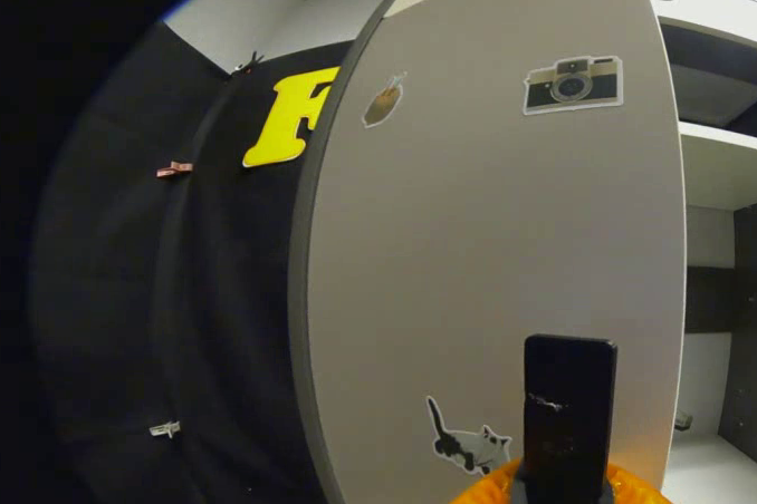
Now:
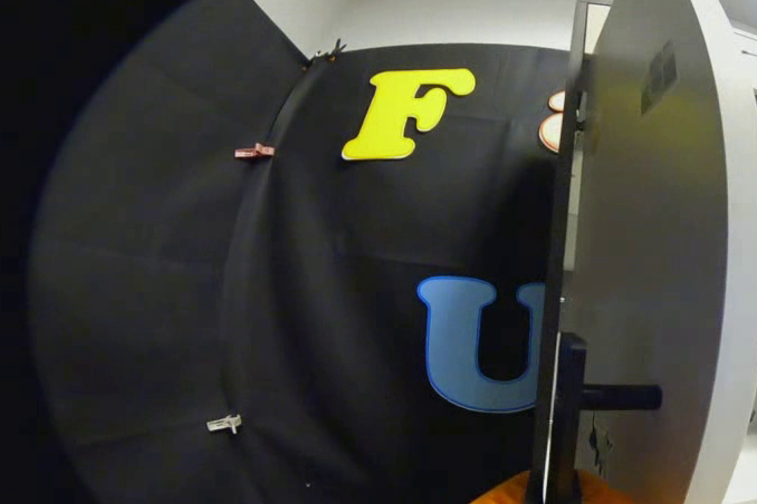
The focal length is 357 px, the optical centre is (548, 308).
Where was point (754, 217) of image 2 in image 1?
moved
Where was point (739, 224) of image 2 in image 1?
moved
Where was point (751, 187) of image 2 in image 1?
moved
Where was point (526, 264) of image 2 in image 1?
hidden
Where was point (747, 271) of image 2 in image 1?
moved
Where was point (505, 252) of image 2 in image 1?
hidden
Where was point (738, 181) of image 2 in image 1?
moved
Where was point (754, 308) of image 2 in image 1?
moved
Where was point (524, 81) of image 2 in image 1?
hidden
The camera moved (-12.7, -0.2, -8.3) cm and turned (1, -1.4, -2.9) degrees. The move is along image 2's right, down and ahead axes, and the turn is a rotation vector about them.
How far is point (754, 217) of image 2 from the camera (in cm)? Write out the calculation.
In image 1: it moved, so can't triangulate
Estimated depth ≈ 9.0 cm
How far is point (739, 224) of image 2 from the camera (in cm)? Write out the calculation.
In image 1: it moved, so can't triangulate
Estimated depth ≈ 9.1 cm
